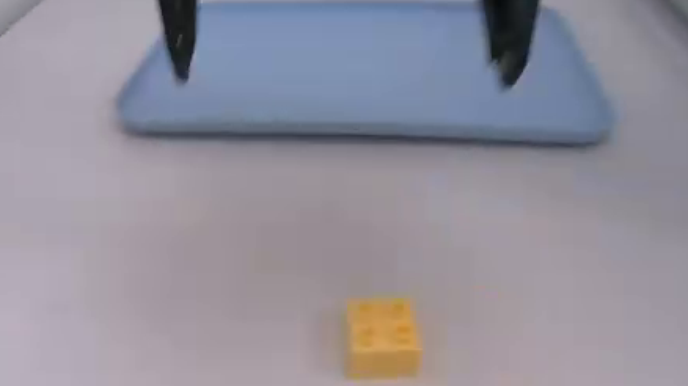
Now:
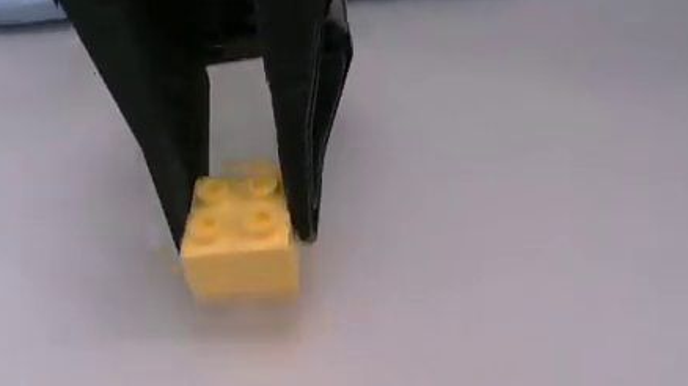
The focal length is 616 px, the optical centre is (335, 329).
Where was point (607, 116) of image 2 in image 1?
[664, 259]
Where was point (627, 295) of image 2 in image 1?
out of view
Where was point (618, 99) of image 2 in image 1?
[674, 246]
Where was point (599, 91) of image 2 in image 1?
[659, 238]
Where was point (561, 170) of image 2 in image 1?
[625, 295]
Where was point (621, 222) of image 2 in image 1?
[669, 339]
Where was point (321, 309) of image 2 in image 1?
[436, 374]
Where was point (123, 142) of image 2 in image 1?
[288, 232]
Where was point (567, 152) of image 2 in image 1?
[631, 282]
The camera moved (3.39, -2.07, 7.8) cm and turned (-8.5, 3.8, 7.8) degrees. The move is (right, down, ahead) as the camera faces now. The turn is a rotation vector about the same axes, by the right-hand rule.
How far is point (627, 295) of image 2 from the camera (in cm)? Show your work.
In image 1: out of view, so can't triangulate
Depth ≈ 22.0 cm
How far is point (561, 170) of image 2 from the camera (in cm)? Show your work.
In image 1: (625, 295)
Lens distortion: small
Without the rotation = (625, 295) rotated by (8.5, -3.8, -7.8) degrees = (569, 168)
Disparity in x = 569 − 561 = 8 px, too small to triangulate
Depth ≈ 26.1 cm
